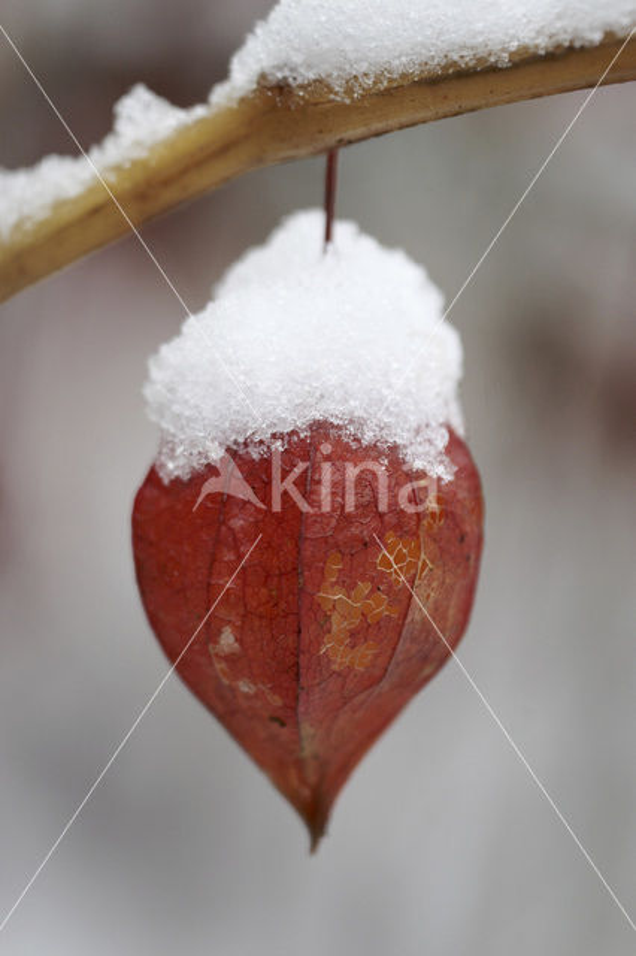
- Give the depth of the cape gooseberry lantern relative to the camera. Roughly is fine.
- 16 centimeters
- Straight-line distance, the thin stem @ (330, 196) to the cape gooseberry lantern @ (308, 502)? Roughly is fine.
- 4 centimeters
- The red physalis husk — depth? Roughly is fine.
- 17 centimeters
- In this picture, how far from the camera is point (199, 118)? Roughly is fine.
- 16 centimeters
- How far off is the thin stem from whoever took this picture? Roughly is fine.
- 17 centimeters
- what's the real distance the red physalis husk @ (309, 599) to point (199, 118)
Roughly is fine.
- 6 centimeters
